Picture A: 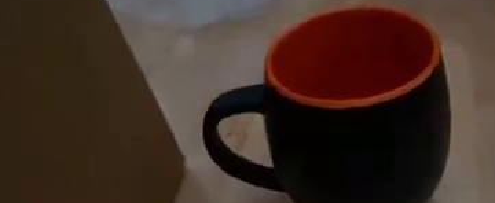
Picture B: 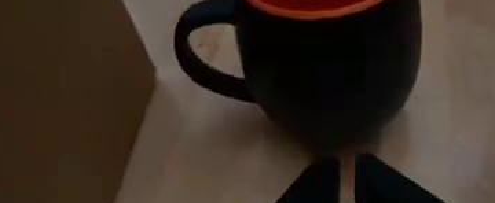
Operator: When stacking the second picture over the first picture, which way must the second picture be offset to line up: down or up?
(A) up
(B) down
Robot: (B)
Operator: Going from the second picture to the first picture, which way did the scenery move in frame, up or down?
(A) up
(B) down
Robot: (B)
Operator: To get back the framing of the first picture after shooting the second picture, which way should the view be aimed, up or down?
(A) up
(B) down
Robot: (A)
